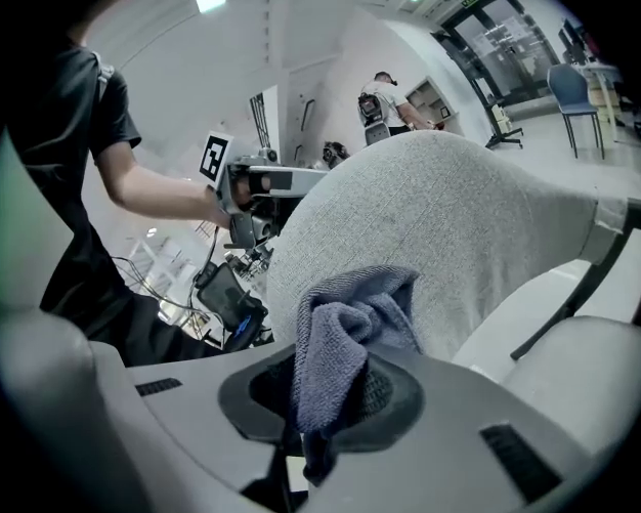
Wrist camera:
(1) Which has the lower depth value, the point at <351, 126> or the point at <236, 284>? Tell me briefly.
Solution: That's the point at <236, 284>.
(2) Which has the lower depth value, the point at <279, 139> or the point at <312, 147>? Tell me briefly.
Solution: That's the point at <279, 139>.
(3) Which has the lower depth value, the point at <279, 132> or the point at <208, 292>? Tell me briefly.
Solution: That's the point at <208, 292>.
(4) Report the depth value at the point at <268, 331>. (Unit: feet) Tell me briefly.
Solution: The point at <268, 331> sits about 4.7 feet away.
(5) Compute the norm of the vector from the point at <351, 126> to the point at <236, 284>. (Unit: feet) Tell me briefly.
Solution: About 13.1 feet.
